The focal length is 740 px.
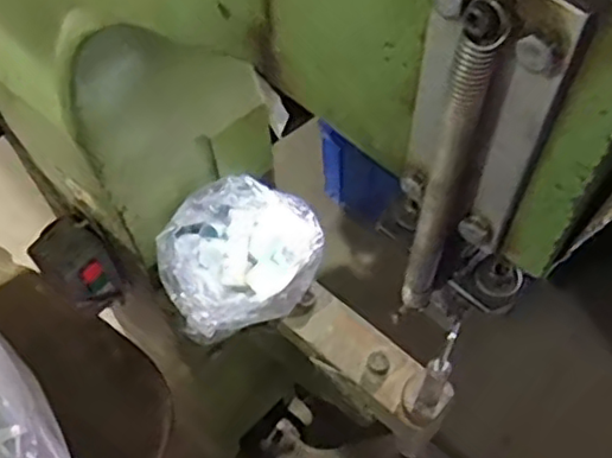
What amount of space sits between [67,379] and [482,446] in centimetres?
89.5

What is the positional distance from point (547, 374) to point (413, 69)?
1.304 m

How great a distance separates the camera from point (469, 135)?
212 mm

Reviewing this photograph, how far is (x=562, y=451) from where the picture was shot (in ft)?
4.563

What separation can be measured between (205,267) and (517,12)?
0.477 metres

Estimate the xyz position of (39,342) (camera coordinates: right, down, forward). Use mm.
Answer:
(-296, 126, 824)

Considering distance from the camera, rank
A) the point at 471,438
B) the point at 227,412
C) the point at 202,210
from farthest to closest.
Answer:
the point at 471,438, the point at 227,412, the point at 202,210

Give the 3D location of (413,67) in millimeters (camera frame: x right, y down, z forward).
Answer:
(34, -51, 231)

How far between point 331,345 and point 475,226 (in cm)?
36.5

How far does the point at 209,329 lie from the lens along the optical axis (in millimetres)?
633

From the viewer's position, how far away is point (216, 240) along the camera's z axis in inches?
25.11

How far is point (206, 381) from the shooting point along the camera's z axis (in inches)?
50.76

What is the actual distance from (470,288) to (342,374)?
31.6 cm

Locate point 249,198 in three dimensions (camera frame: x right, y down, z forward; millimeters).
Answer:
(-47, -25, 621)

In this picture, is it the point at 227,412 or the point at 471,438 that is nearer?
the point at 227,412

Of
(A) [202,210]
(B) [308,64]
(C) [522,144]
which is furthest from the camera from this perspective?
(A) [202,210]

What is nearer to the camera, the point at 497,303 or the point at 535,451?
the point at 497,303

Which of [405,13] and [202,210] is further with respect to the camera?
[202,210]

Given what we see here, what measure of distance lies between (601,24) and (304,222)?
0.456m

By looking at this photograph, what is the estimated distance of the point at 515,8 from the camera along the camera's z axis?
0.586 ft

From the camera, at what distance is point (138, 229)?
1.975 ft

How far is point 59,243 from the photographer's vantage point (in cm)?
65.5

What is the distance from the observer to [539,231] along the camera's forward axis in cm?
23.9
